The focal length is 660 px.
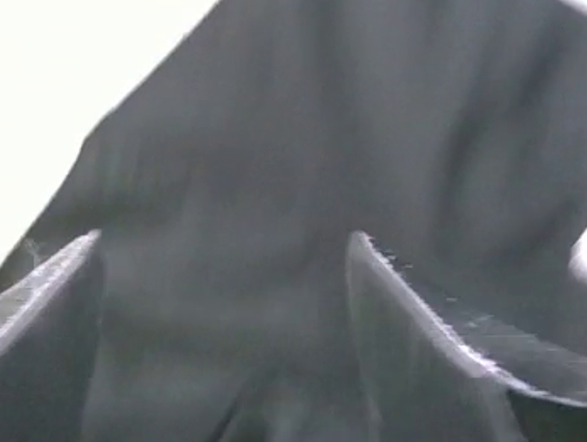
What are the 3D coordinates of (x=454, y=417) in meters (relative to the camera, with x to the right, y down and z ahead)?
(0.020, 0.025, 0.088)

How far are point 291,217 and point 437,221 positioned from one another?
0.155ft

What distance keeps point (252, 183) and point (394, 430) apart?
125 millimetres

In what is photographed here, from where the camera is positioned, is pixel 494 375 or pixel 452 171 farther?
pixel 452 171

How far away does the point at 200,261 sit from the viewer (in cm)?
23.2

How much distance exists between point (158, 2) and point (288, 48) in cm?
6.6

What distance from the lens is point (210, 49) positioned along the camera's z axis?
24.7 cm

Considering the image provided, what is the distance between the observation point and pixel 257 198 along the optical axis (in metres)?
0.228

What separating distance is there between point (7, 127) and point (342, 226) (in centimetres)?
16.2

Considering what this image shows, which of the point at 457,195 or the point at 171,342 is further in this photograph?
the point at 171,342

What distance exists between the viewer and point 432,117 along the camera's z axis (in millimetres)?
210

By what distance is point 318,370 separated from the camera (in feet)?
0.689

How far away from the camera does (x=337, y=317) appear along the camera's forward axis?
0.692ft

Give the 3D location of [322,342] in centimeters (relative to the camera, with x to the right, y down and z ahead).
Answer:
(0.9, 3.7, 21.1)

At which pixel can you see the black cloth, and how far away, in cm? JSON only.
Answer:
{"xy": [373, 93], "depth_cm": 21.9}

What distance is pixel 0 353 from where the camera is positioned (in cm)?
8.5

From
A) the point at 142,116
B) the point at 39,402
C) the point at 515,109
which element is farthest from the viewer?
the point at 142,116

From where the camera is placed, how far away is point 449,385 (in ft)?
0.292
